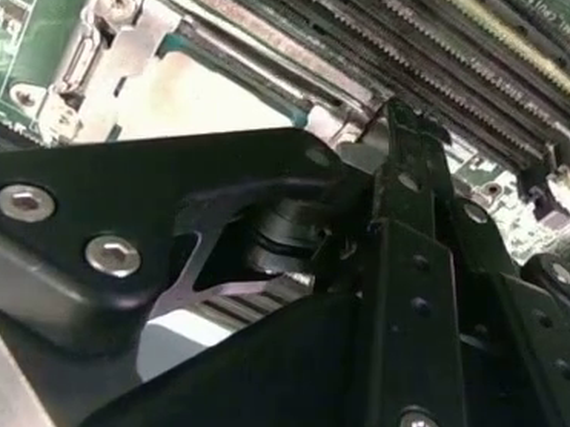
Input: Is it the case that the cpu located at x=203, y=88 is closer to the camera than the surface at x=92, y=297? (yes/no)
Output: No.
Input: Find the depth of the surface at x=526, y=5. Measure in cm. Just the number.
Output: 13.5
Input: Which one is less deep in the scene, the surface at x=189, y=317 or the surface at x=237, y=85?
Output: surface at x=237, y=85
